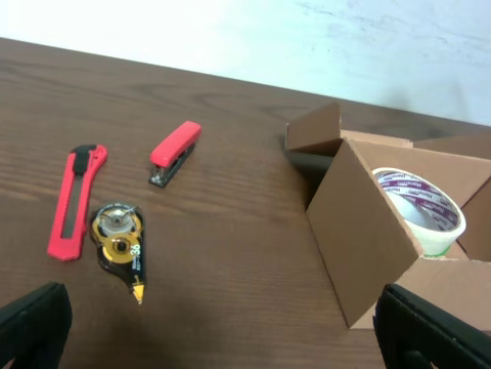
Knock the red cutter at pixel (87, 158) into the white roll: which way does the white roll go on camera, right or left?
right
If the gripper were directly over the white roll but should be over the red cutter, which way should it shift to correct the error, left or right?
left
